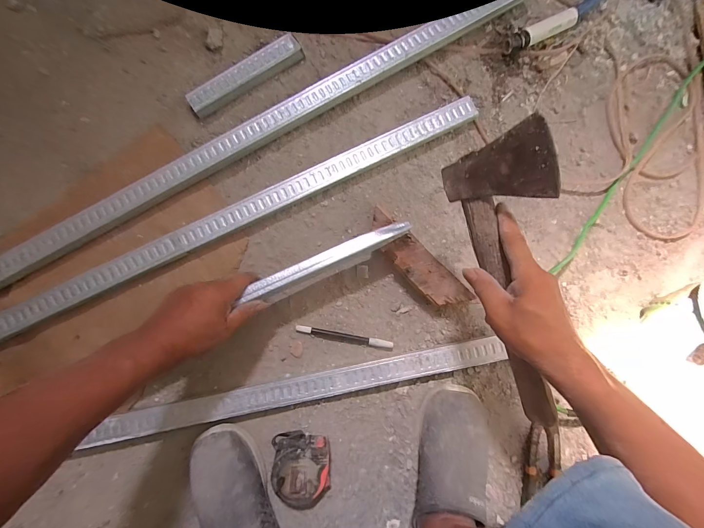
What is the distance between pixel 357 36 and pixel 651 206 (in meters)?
0.55

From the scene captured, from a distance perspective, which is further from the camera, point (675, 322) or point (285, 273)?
point (675, 322)

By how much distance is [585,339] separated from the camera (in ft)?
1.61

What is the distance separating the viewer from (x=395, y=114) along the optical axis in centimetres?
49.4

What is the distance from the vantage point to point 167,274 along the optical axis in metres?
0.47

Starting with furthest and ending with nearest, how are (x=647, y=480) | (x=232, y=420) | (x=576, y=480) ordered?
(x=232, y=420) > (x=647, y=480) > (x=576, y=480)

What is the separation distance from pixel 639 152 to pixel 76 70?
2.880 feet

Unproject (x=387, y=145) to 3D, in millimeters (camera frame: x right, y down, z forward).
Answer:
(54, -179, 474)

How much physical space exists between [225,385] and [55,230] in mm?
319

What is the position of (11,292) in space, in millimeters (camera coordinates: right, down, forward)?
(-498, 42, 460)

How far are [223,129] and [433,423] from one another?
527 mm

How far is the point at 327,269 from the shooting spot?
48.1cm

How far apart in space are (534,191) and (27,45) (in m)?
0.71

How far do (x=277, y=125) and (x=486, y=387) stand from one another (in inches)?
19.60

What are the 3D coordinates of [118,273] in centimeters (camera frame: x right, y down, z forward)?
(-32.7, 1.3, 44.1)

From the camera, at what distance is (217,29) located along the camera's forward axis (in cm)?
47.7

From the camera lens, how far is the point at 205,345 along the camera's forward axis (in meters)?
0.35

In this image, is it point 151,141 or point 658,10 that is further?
point 658,10

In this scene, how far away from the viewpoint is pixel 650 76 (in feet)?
1.68

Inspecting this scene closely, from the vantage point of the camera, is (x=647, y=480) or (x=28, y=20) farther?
(x=28, y=20)

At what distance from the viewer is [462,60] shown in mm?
502

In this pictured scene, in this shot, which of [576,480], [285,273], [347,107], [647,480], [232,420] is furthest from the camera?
[347,107]

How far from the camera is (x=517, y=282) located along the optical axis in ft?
1.00
